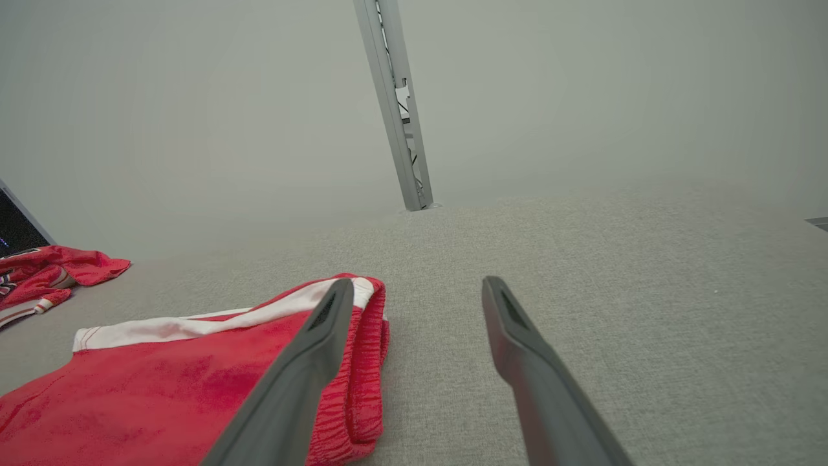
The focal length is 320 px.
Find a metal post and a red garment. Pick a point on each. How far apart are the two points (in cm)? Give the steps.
Metal post: pixel (383, 41), depth ~ 55.5 cm
Red garment: pixel (136, 406), depth ~ 19.3 cm
Gap in the image plane ~ 46.3 cm
Depth gap = 55.5 - 19.3 = 36.2 cm
Straight-line distance = sqrt(gap in the image plane**2 + depth gap**2) = sqrt(46.3**2 + 36.2**2) = 58.8 cm
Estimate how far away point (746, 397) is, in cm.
15.2
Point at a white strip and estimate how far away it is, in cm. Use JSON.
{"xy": [165, 329], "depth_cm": 25.7}
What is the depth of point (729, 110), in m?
0.568
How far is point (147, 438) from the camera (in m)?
0.174
